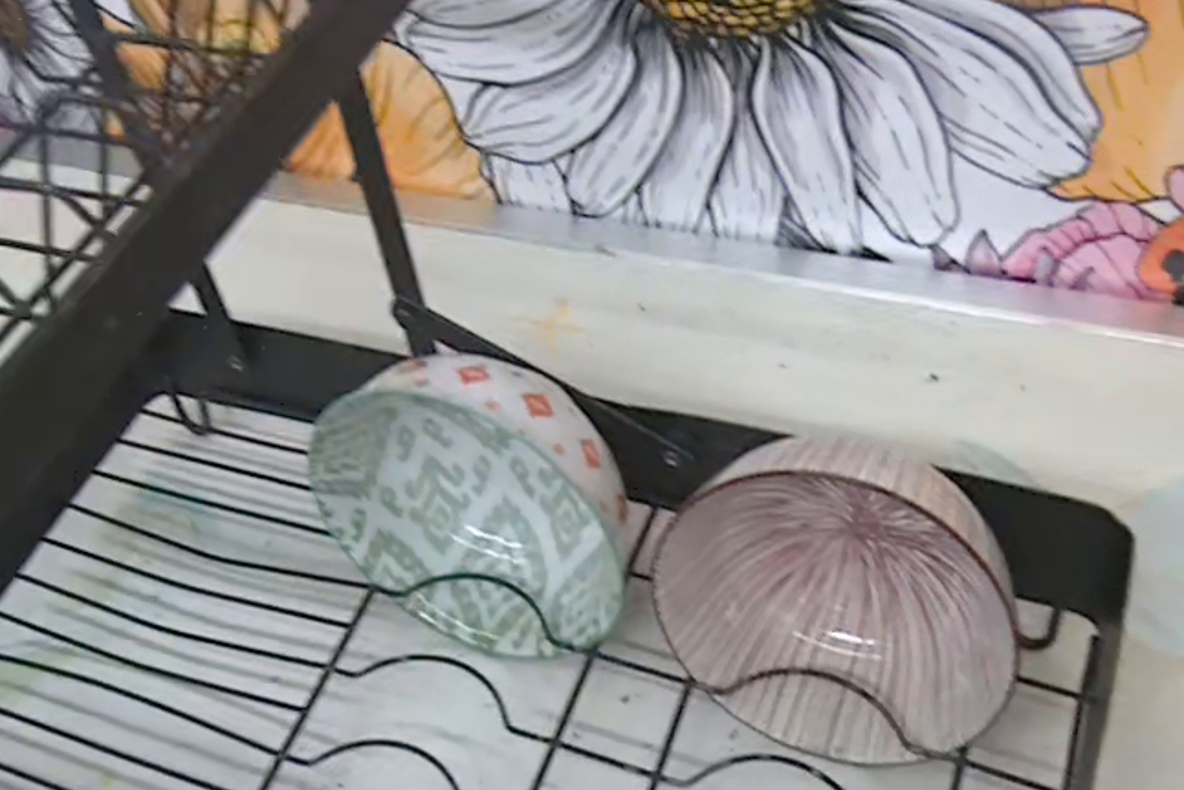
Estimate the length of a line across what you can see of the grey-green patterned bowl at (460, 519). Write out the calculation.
Actual span ≈ 11.9 cm
Opposite edges: (313, 436), (618, 611)
Span in pixels = √((618 - 313)² + (611 - 436)²) = 352 px
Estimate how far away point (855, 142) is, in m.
0.552
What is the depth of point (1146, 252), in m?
0.540
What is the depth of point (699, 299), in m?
0.567
